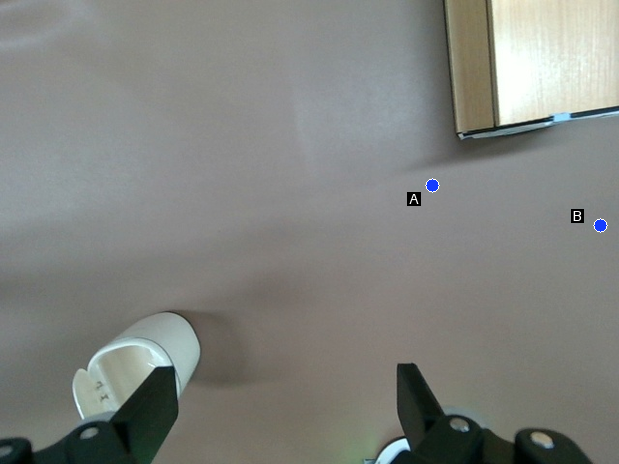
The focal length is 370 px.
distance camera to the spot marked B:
62.5 centimetres
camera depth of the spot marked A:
62.1 centimetres
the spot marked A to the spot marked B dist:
29.4 centimetres
